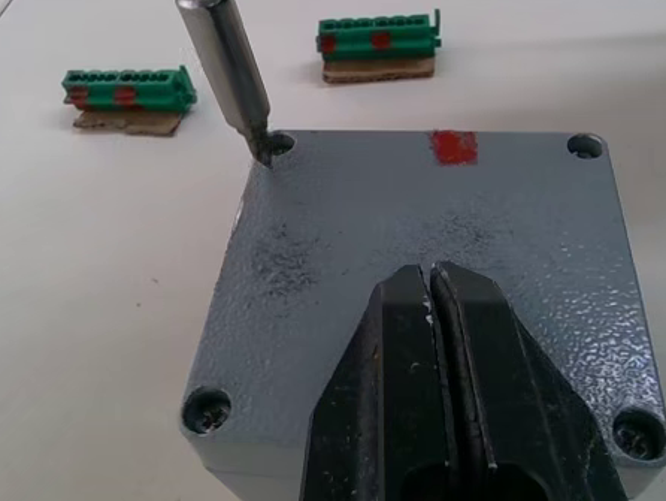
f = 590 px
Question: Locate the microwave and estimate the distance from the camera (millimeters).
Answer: I can't see the microwave here.

Question: What's the camera depth reading for the surface at (347, 340)? Tell me briefly.
Answer: Somewhere near 104 mm.

Question: How far off is the surface at (411, 225) from whoever took this picture? Tell me briefly.
Answer: Depth: 119 mm.

Question: Please report the distance between the lens and the lid seen at (406, 210). Tell me briefly.
Answer: That's 122 mm.

